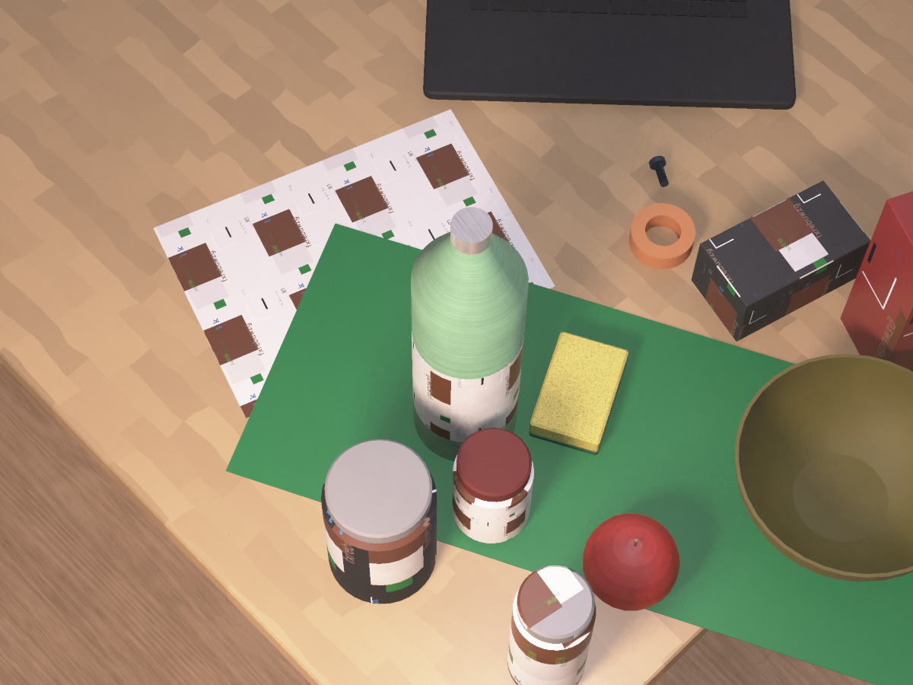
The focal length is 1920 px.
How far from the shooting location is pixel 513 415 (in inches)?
62.61

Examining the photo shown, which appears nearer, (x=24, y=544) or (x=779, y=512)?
(x=779, y=512)

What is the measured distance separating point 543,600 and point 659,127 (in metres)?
0.55

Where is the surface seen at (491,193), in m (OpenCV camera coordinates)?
(0.031, -0.135, 1.741)

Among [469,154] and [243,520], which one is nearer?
[243,520]

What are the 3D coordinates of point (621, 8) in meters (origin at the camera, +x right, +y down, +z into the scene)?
(0.157, -0.317, 1.825)

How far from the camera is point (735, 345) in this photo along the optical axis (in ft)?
5.48

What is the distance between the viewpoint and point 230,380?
5.413ft

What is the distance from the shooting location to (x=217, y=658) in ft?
7.42

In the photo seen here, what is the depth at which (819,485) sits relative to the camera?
160.5cm

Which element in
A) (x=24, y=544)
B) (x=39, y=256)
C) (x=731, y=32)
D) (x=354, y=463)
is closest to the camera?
(x=354, y=463)

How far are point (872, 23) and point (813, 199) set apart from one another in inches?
10.39

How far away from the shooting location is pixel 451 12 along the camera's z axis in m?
1.82

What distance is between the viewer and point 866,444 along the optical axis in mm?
1619

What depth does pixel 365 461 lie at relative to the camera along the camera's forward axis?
1.46m

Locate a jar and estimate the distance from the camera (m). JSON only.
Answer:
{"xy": [380, 520], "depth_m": 1.438}

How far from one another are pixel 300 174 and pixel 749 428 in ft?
1.56

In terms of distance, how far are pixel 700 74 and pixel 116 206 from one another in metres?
0.55
